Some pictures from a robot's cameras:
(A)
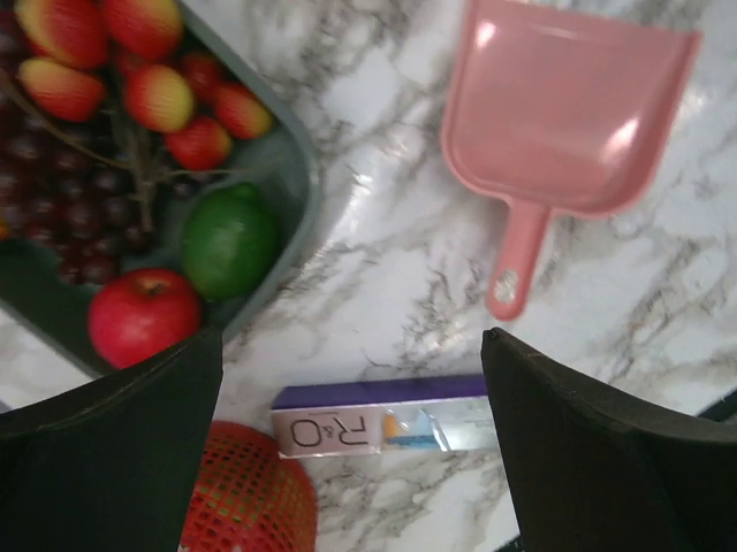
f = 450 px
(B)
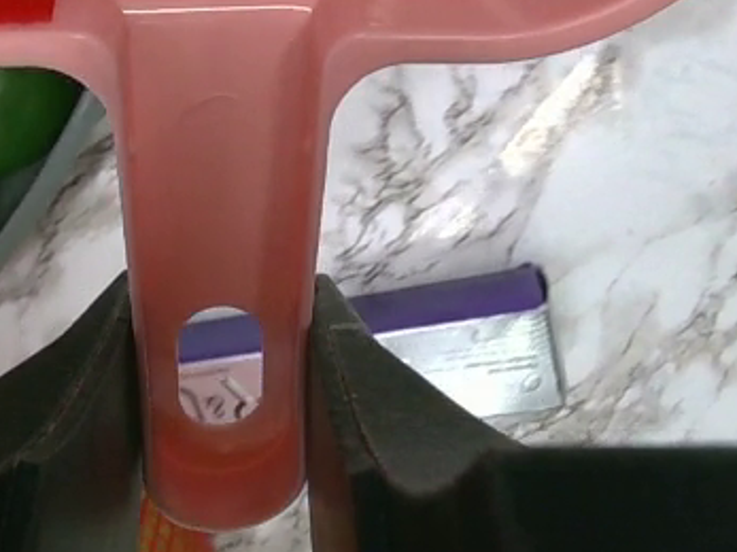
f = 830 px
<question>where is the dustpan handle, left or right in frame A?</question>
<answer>Right</answer>
